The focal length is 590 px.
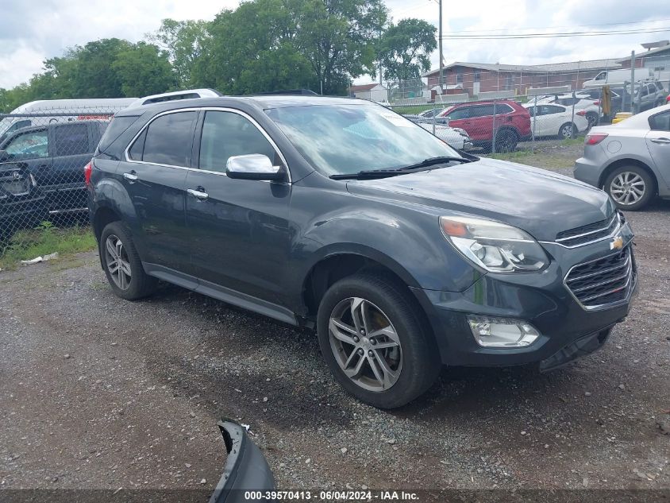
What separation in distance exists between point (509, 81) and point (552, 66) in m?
4.98

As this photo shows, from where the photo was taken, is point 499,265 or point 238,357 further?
point 238,357

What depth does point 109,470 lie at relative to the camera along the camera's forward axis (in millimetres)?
3114

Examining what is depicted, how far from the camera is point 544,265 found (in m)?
3.07

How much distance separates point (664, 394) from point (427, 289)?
5.38 feet

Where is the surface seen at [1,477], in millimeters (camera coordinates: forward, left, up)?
(3124, 1752, -1190)

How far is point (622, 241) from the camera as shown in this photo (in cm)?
351

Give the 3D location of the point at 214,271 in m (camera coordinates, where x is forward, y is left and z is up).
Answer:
(4.50, 0.91, -0.15)

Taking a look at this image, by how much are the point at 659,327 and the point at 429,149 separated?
217cm

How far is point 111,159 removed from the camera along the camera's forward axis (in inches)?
220

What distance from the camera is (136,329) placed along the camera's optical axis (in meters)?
5.15

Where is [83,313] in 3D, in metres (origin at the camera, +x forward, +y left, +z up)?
(5.69, 2.41, -0.59)

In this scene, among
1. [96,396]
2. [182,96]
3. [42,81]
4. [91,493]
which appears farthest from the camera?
[42,81]

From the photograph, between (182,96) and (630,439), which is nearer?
(630,439)

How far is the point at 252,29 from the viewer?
48.8 metres

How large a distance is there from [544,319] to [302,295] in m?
1.51

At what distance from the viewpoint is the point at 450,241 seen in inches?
124

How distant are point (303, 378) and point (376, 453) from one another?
3.26ft

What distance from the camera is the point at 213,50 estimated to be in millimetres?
49194

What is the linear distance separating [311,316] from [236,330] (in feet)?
3.93

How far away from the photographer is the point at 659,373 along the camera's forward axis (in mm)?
3758

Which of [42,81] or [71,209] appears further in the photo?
[42,81]

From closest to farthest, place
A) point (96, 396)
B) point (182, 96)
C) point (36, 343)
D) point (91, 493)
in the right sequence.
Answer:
point (91, 493)
point (96, 396)
point (36, 343)
point (182, 96)
